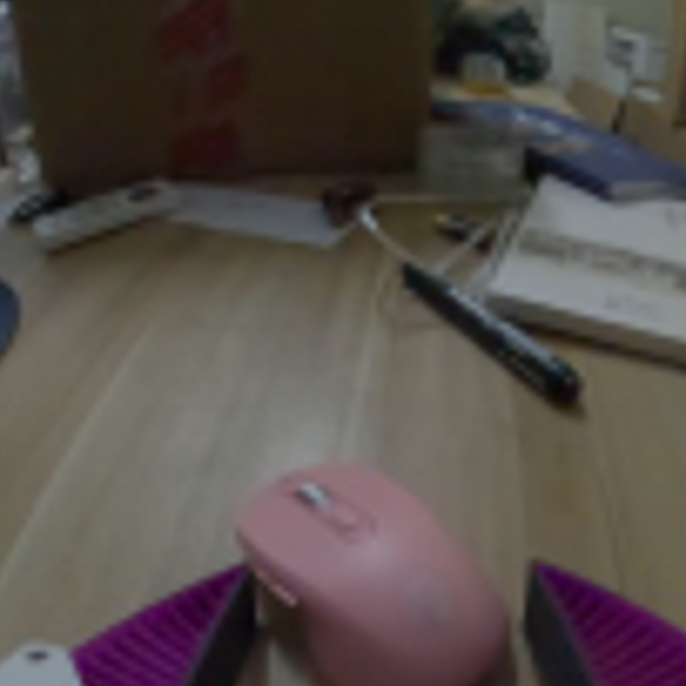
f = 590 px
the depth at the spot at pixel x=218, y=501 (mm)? 239 mm.
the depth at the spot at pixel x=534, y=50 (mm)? 1033 mm.
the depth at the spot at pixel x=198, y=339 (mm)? 337 mm.
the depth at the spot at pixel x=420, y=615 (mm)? 153 mm.
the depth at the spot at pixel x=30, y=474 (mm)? 251 mm.
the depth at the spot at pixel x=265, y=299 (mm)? 370 mm.
